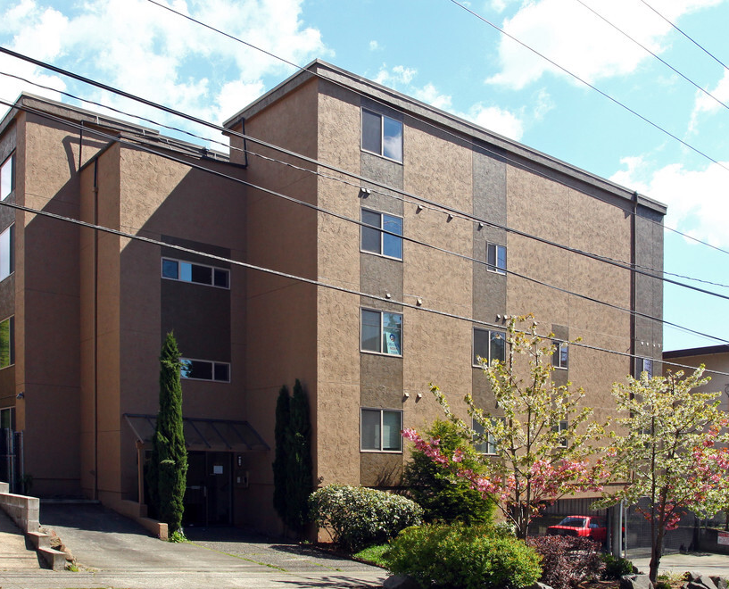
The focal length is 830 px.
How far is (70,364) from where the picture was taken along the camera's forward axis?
24.6 metres

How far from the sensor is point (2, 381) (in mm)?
25860

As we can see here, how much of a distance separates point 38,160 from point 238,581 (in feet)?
50.3

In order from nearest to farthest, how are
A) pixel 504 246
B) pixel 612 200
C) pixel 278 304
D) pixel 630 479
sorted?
pixel 630 479, pixel 278 304, pixel 504 246, pixel 612 200

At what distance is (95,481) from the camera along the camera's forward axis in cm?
2296

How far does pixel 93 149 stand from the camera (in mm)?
25844

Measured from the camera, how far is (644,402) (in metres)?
20.5

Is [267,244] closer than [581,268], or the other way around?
[267,244]

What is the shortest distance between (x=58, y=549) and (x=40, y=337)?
1035 centimetres

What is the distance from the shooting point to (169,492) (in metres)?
20.4

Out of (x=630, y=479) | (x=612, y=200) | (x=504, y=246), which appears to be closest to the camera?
(x=630, y=479)

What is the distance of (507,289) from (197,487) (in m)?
12.1

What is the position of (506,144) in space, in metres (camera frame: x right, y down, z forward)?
(4.80, -5.10, 28.66)

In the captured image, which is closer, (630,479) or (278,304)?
(630,479)

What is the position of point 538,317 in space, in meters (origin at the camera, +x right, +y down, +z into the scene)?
(6.02, 0.79, 29.22)

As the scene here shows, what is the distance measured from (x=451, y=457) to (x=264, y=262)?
7.94 meters

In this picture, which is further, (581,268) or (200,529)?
(581,268)

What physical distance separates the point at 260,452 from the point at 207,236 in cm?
647

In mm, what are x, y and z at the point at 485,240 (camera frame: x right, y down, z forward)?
(3955, -1763, 27508)

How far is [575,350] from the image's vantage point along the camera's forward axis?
30.5 metres

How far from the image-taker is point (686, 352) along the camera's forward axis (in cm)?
4437

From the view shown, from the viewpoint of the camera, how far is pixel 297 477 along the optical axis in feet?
71.4

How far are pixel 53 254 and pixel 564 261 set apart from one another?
689 inches
